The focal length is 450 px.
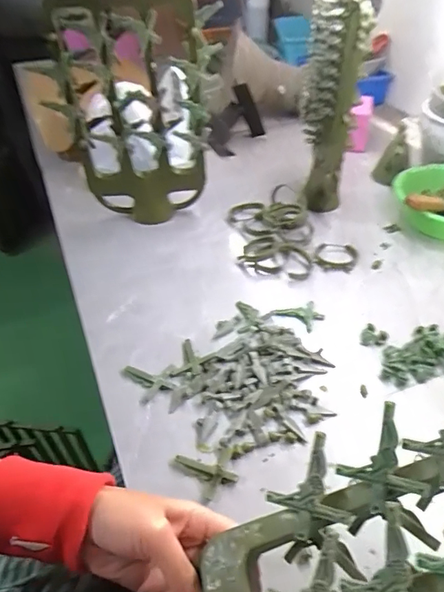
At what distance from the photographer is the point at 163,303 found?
669 mm

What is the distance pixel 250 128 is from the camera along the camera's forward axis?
1136 mm

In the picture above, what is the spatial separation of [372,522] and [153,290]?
0.472 m

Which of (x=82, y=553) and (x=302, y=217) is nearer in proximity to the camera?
(x=82, y=553)

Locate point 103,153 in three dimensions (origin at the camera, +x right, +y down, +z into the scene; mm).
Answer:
(-226, -271, 897)

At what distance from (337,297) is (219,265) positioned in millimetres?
197

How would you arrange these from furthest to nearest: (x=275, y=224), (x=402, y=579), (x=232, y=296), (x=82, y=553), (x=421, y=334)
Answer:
1. (x=275, y=224)
2. (x=232, y=296)
3. (x=421, y=334)
4. (x=82, y=553)
5. (x=402, y=579)

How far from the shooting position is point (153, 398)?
0.537 meters

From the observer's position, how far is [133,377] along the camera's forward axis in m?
0.565

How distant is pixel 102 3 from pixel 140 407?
55.9 centimetres

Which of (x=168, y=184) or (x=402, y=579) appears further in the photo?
(x=168, y=184)

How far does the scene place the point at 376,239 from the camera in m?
0.762

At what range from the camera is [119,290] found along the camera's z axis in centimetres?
70.1

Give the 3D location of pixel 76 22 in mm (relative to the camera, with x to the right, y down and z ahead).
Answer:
(-204, -385, 675)

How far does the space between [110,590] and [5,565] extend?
13.3cm

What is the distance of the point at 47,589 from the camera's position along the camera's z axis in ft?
1.642

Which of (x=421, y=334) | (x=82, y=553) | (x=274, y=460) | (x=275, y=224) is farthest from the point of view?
(x=275, y=224)

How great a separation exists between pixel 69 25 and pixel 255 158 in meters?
0.499

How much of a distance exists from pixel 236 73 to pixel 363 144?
13.20 inches

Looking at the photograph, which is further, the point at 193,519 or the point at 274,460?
the point at 274,460

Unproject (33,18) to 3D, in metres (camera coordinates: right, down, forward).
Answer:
(-0.711, -1.045, 1.821)

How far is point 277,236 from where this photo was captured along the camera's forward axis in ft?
2.488

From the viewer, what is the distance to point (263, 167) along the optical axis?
3.571 ft
